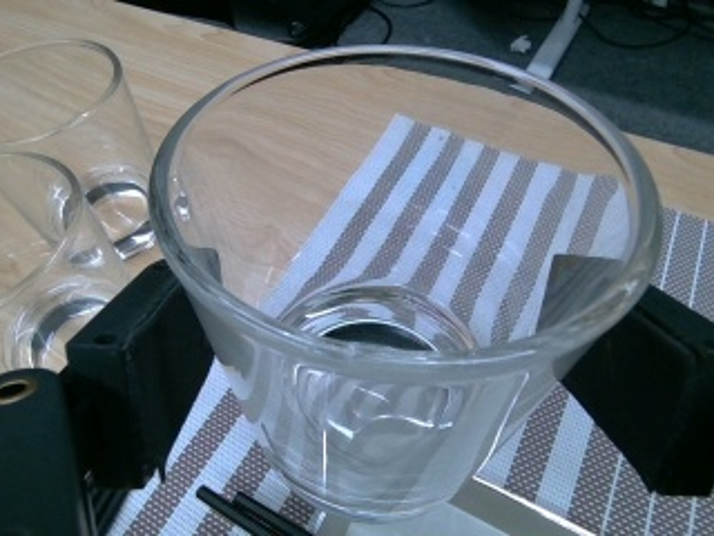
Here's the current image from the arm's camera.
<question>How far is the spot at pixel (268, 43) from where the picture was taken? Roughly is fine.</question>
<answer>It's about 36 cm away.</answer>
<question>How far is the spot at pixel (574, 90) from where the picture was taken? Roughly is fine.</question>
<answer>It's about 134 cm away.</answer>
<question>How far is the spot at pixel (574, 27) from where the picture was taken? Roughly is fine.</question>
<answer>It's about 146 cm away.</answer>
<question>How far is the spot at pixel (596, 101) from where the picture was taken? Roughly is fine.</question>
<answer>It's about 131 cm away.</answer>
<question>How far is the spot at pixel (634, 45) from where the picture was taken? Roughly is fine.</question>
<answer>It's about 146 cm away.</answer>
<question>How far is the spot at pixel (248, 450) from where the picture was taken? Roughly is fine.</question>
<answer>It's about 19 cm away.</answer>
